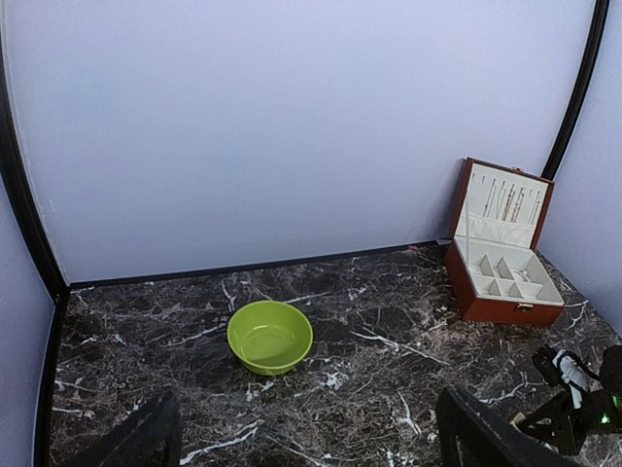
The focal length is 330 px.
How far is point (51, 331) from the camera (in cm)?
45.6
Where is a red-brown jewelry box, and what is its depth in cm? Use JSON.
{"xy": [501, 284], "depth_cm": 59.1}
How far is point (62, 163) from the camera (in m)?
0.398
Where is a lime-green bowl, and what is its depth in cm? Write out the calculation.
Location: (268, 333)
Edges: (240, 359), (300, 310)
Apparent size = √((300 − 240)² + (359 − 310)²) = 77 px
Real size ≈ 10.7 cm
Distance from the camera = focal length × real size ÷ apparent size = 330 × 10.7 ÷ 77 = 45.9 cm
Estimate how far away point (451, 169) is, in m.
0.645
